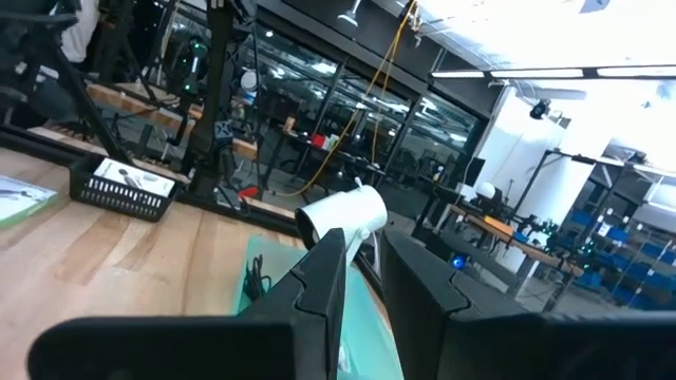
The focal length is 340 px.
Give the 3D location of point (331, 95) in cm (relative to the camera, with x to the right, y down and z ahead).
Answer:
(-6.5, -115.3, 428.6)

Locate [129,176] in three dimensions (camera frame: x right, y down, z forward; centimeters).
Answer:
(-34.0, -1.9, 56.3)

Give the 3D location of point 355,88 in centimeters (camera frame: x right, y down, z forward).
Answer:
(24.1, -126.7, 435.9)

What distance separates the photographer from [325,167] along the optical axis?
4249 mm

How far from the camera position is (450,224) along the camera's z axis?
12.177 ft

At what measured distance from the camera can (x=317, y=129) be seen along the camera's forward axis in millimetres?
4309

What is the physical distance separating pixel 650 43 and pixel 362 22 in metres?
2.800

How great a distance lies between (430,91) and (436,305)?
485.2 centimetres

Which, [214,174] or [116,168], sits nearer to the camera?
[116,168]

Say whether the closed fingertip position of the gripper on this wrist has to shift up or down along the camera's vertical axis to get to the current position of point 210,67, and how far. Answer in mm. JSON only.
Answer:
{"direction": "up", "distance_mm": 238}

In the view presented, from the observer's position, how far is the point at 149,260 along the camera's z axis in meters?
0.458

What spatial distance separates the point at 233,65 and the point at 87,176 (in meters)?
0.300

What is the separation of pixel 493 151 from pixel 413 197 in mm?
1242

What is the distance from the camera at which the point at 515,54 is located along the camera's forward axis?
396.9 cm

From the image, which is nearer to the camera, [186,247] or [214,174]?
[186,247]

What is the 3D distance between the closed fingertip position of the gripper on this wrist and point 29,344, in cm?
33.0

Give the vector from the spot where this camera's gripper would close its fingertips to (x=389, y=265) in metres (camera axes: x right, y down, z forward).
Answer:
(0.004, 0.003, -0.015)

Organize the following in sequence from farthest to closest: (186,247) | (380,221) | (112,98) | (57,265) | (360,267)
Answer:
(112,98) > (360,267) > (380,221) > (186,247) > (57,265)

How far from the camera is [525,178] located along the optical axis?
448.4 cm

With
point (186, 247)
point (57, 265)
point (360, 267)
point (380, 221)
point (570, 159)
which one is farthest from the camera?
point (570, 159)

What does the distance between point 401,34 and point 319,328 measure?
15.896 ft

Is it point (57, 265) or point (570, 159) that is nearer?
point (57, 265)

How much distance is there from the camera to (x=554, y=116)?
4.430 m

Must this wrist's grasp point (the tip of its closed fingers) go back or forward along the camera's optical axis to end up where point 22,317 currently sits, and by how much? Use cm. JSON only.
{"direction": "forward", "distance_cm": 19.0}

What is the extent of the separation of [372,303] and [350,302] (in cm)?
6.8

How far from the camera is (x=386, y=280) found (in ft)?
0.321

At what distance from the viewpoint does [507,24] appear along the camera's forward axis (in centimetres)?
354.3
